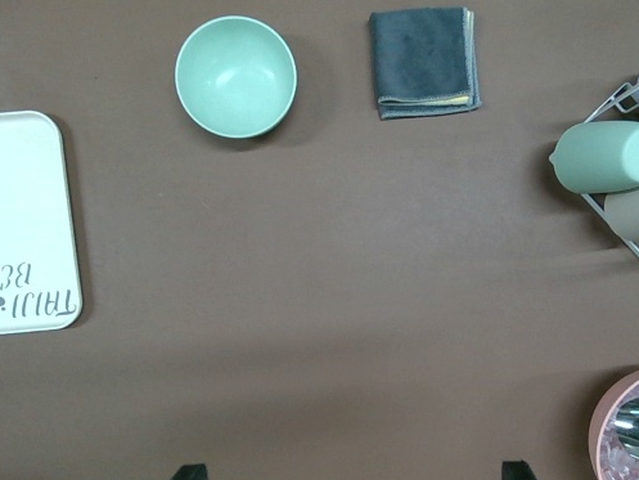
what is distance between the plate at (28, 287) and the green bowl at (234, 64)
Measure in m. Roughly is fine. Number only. 0.37
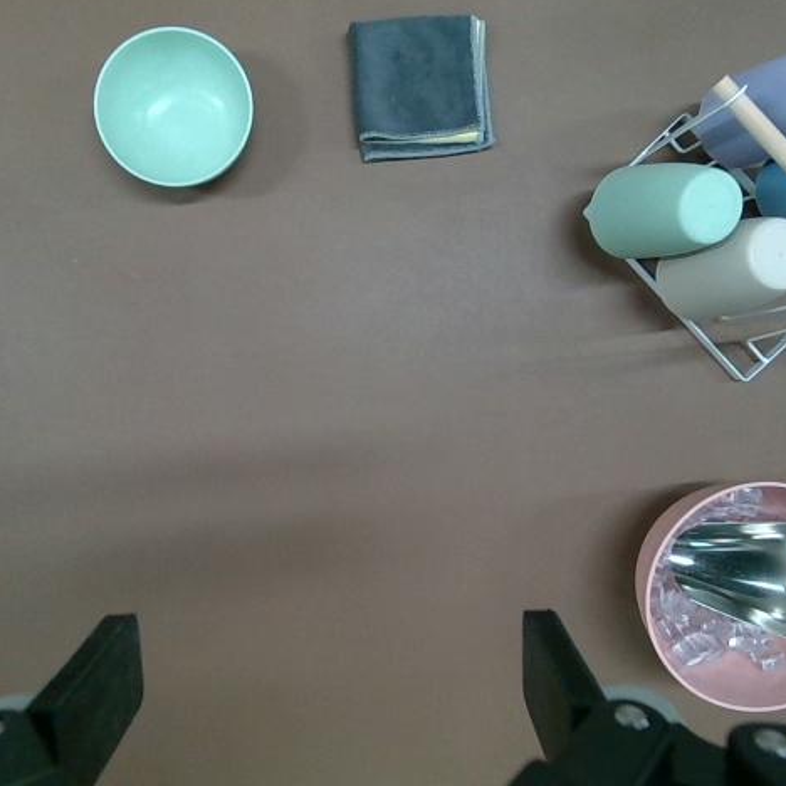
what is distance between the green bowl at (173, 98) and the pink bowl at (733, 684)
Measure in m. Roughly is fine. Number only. 0.73
